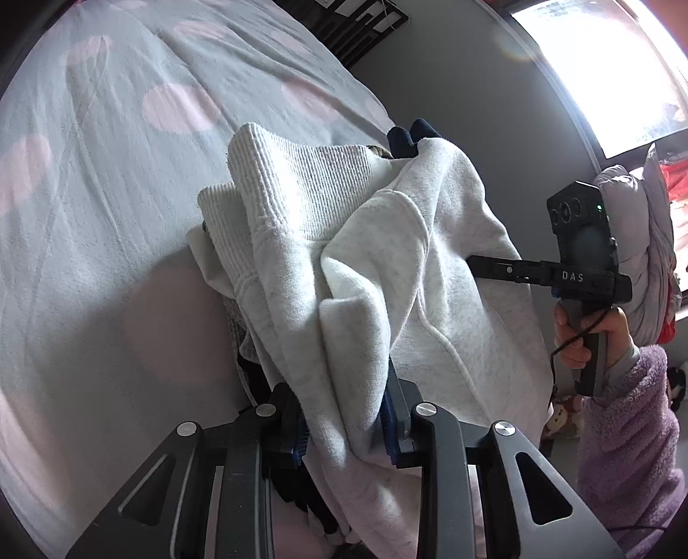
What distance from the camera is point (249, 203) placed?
0.088 metres

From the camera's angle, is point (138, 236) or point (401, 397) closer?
point (401, 397)

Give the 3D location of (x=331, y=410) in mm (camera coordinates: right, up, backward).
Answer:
(-3, -42, -78)

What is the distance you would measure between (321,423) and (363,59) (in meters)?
1.363

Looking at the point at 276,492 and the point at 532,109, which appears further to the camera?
the point at 532,109

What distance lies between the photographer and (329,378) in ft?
0.261

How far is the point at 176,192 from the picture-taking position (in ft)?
0.499

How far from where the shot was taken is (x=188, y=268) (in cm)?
14.6

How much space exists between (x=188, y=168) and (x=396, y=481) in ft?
0.778

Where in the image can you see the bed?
(107,181)

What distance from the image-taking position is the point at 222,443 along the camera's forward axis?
6.2cm

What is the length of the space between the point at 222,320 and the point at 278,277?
0.093 m

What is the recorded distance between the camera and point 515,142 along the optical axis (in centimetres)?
76.6

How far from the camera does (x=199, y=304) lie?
14.5cm

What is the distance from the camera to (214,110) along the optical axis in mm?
189

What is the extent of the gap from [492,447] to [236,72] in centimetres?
37.3

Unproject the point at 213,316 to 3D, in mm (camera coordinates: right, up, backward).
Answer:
(-80, -21, -149)

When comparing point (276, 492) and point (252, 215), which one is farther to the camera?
point (276, 492)
